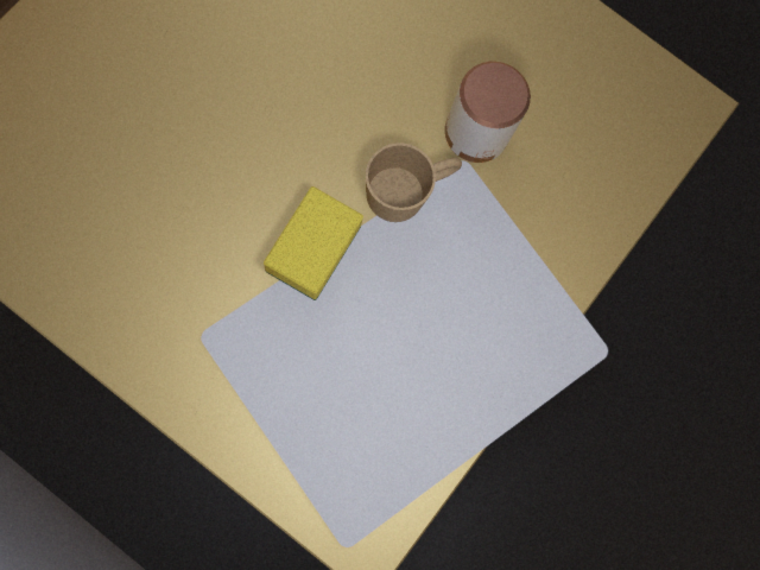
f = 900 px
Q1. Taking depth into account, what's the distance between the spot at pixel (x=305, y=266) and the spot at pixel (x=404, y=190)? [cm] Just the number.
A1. 14.9

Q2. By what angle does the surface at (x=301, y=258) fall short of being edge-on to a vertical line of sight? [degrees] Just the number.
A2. 90

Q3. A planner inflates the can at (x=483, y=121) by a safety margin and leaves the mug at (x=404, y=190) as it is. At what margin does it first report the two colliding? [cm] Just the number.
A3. 1.7

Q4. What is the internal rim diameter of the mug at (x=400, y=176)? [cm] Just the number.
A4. 6.8

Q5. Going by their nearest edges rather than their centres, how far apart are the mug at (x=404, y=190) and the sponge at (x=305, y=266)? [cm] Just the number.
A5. 1.7

